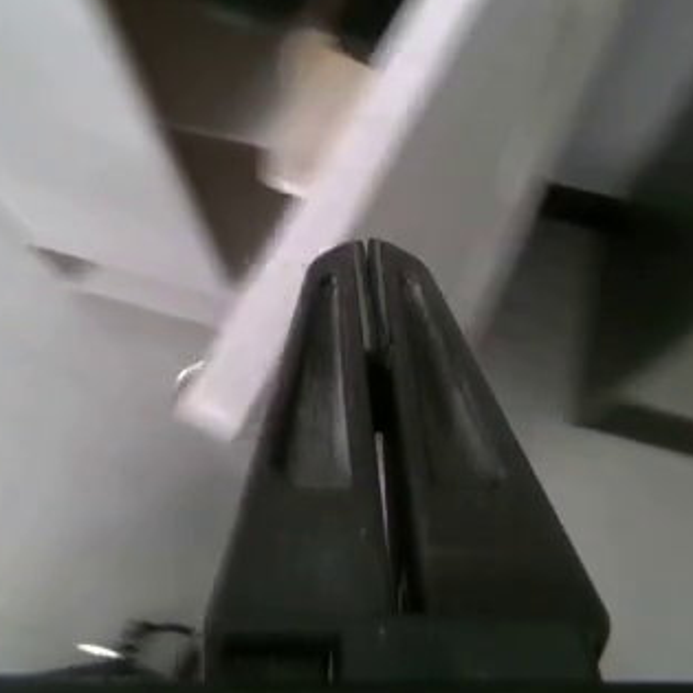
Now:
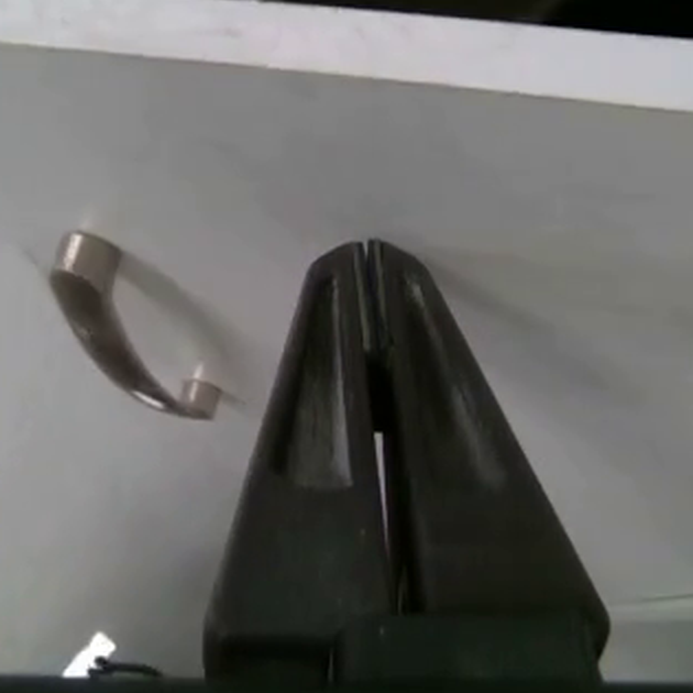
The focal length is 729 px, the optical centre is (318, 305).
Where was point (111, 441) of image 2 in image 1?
[22, 395]
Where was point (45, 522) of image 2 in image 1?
out of view
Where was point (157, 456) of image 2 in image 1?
[69, 393]
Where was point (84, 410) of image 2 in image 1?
out of view
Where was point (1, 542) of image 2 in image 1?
out of view
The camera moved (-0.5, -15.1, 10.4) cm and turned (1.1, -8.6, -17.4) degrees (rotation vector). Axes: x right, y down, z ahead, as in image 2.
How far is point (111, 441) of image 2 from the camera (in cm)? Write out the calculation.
Same point in image 1: (22, 395)
Lens distortion: small
Without the rotation = (22, 395) rotated by (-1.1, 8.6, 17.4) degrees = (127, 332)
Disparity in y = 332 − 441 = -109 px
Pixels from centre = 332 − 305 = 27 px
Depth = (focal length × move down − pixels from centre × move ahead) ÷ disparity = (729 × (-15.1) − 27 × 10.4) ÷ (-109) = (-11007.9 − 280.8) ÷ (-109) = -11288.7 ÷ (-109) = 103.6 cm
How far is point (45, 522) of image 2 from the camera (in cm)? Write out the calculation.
Same point in image 1: out of view, so can't triangulate
Estimated depth ≈ 100.1 cm
